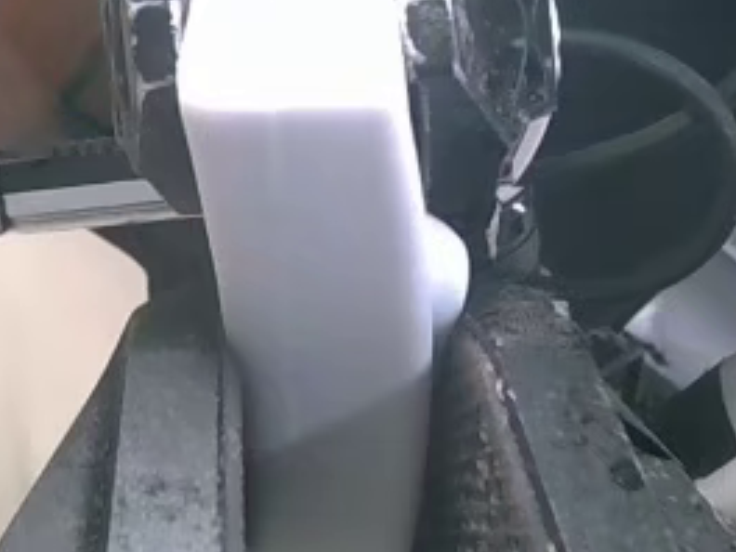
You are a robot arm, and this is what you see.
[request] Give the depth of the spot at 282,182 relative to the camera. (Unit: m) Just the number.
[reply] 0.070
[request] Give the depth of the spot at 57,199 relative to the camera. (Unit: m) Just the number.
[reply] 0.152
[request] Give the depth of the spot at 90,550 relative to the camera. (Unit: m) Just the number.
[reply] 0.065
